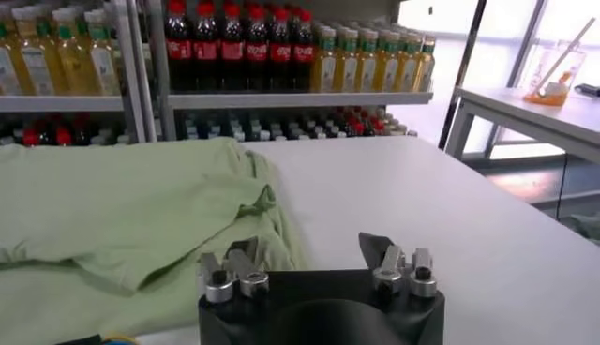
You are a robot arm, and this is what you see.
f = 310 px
### Estimate depth: the surface at column 141, row 225.
26.6 centimetres

### What's the depth of the surface at column 555, row 85 in this frame?
81.5 centimetres

### What is the depth value of the surface at column 535, row 253?
27.5 centimetres

### Could you estimate how far the surface at column 561, row 173 is from the camera?
230.0 centimetres

### If you measured straight from the surface at column 561, row 173 to the surface at column 141, row 225 with a ruler, what would you get?
289.8 centimetres

